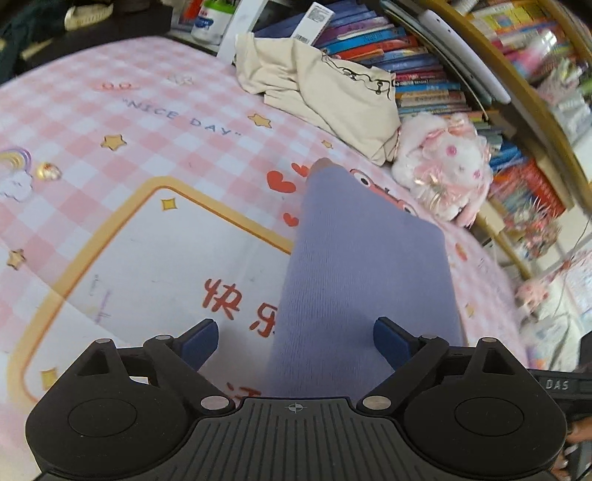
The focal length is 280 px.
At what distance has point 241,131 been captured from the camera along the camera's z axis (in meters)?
0.308

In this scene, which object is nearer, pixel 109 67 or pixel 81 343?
pixel 81 343

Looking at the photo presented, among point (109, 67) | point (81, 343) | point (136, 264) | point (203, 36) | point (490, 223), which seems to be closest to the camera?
point (81, 343)

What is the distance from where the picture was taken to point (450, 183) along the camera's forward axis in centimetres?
41.6

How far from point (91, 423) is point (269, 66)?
50.0cm

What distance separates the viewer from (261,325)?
0.610ft

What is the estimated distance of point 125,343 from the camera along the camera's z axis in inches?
5.24

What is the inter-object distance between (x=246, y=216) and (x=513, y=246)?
2.308ft

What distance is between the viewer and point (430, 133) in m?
0.388

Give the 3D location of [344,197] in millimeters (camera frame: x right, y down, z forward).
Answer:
(39, -47, 222)

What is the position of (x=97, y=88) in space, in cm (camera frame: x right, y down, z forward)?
(-24.9, -20.8, 23.0)

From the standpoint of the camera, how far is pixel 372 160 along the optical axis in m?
0.442

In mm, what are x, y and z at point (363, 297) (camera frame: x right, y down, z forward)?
(42, 27, 170)

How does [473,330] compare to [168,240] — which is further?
[473,330]

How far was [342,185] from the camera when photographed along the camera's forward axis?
0.232 metres

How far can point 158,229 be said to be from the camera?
0.608 ft

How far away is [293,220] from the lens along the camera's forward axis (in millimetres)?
262

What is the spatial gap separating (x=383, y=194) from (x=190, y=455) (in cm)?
40.8

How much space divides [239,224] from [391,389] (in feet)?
0.615

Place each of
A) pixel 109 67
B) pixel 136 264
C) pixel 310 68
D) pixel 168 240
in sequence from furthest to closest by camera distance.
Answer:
pixel 310 68 > pixel 109 67 > pixel 168 240 > pixel 136 264

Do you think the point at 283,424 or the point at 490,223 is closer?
the point at 283,424

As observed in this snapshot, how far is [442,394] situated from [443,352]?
0.091 ft

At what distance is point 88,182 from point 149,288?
109 millimetres
